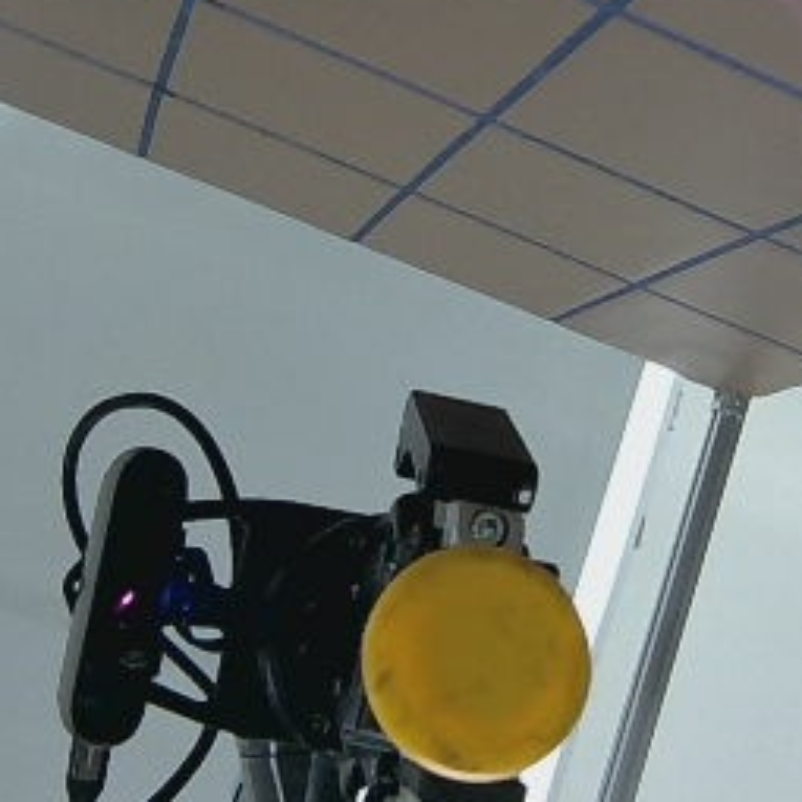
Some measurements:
Does the yellow cap near (476, 655) have a width larger than 2 centimetres? Yes or no?
yes

What's the range from the camera to the yellow cap near (476, 655)?
28.6 centimetres

